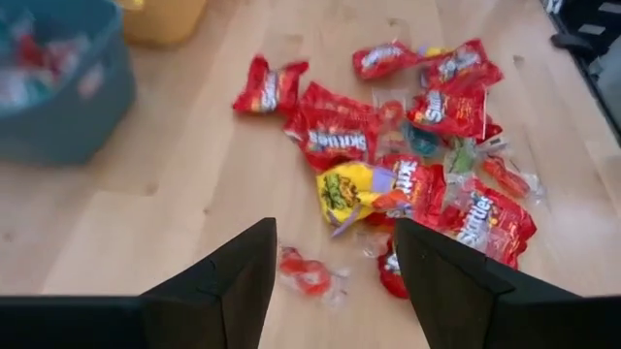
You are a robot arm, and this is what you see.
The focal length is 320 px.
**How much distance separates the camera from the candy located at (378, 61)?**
approximately 34.8cm

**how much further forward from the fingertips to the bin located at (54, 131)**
approximately 12.2cm

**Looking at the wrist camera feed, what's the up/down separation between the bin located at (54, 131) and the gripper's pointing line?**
up 1.1cm

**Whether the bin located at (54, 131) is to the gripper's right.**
no

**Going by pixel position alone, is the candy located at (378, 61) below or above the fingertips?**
above

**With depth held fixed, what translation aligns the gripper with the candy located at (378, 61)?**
right 6.2cm, up 5.8cm

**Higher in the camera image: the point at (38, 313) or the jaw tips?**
the jaw tips

